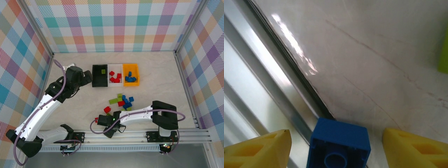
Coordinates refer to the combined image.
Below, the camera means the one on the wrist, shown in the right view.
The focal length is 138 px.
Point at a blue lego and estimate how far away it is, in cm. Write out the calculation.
Position in the image: (339, 144)
Edges: (310, 142), (370, 151)
Apparent size = √((370 - 310)² + (151 - 142)²) = 61 px
Actual size ≈ 3.2 cm
Depth = focal length × actual size / apparent size = 138 × 3.2 / 61 = 7.2 cm
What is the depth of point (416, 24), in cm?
7.1
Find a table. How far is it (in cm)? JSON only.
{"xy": [371, 63], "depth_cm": 7.9}
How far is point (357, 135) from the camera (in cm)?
7.9
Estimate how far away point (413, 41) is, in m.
0.074
